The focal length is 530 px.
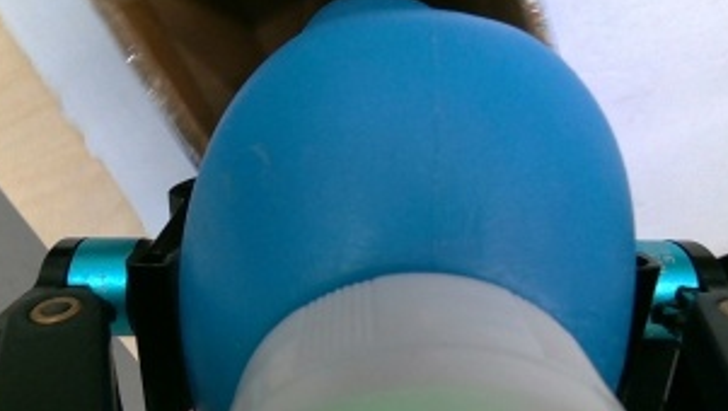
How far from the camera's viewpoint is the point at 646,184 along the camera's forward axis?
0.331m

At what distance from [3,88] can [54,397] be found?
0.311 m

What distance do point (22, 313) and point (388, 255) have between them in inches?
2.24

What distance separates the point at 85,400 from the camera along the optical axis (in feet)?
0.204

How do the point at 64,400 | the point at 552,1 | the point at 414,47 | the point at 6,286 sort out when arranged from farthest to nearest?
the point at 6,286 → the point at 552,1 → the point at 414,47 → the point at 64,400

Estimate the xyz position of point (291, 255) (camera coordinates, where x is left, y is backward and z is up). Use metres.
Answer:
(0.011, -0.077, -0.007)

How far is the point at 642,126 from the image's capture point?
316 millimetres

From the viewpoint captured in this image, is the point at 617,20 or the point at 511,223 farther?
the point at 617,20

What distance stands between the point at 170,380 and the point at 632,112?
30.0cm

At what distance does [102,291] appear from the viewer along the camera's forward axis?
91 mm

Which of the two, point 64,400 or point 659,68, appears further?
point 659,68

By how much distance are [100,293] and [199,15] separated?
0.459ft

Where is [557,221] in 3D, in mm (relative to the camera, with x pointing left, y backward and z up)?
(-29, -82, -2)

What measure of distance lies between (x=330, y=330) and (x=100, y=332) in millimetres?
36

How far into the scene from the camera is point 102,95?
0.302 metres

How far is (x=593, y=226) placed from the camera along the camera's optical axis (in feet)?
0.280

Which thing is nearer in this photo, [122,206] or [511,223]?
[511,223]

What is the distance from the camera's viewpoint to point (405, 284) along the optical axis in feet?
0.235

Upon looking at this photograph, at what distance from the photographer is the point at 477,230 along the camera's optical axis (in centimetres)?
7.7

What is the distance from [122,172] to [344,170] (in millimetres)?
287

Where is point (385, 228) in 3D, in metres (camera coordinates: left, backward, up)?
(-0.003, -0.076, -0.003)

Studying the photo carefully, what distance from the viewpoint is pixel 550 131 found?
0.085 meters

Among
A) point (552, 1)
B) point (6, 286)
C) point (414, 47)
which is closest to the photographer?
point (414, 47)
